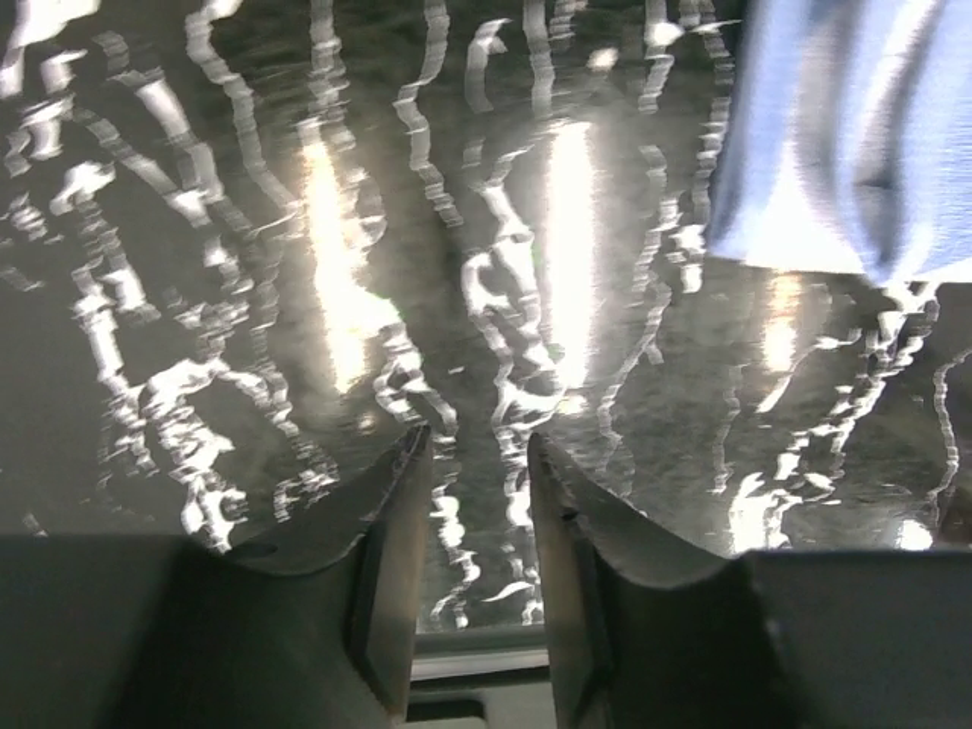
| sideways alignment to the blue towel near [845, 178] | 0.12 meters right |
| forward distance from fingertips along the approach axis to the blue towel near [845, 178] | 0.09 meters |
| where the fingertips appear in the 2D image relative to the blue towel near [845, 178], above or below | below |
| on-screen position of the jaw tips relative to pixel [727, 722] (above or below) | above |
